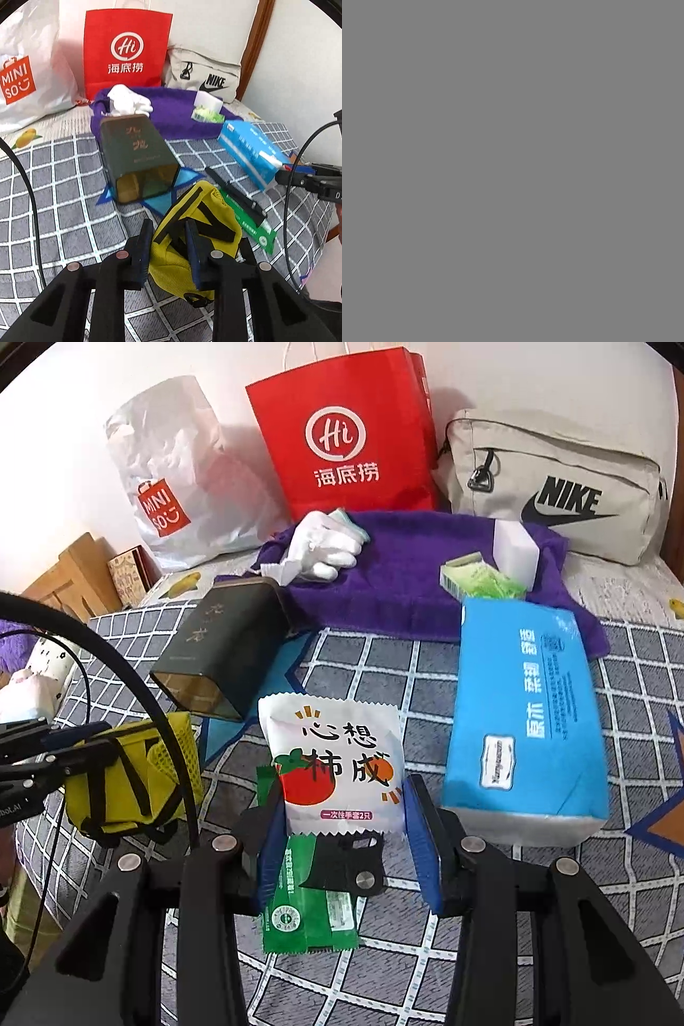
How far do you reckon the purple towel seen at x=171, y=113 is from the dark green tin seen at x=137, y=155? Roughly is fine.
0.25 m

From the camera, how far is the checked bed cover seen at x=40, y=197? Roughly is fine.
0.17 m

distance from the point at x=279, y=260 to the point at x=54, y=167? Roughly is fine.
0.39 m

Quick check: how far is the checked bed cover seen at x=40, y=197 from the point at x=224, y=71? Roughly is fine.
0.64 m

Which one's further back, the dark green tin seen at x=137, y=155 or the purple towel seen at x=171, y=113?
the purple towel

